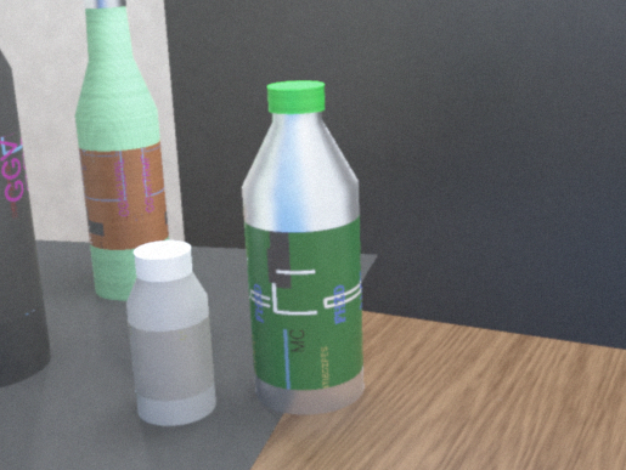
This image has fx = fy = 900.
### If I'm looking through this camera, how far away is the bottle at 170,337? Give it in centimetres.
47.8 cm

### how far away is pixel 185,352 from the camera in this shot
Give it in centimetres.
48.3 cm

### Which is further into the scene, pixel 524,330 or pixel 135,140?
Pixel 524,330

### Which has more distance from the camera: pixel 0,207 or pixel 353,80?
Pixel 353,80

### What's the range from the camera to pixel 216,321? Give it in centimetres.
63.3 cm

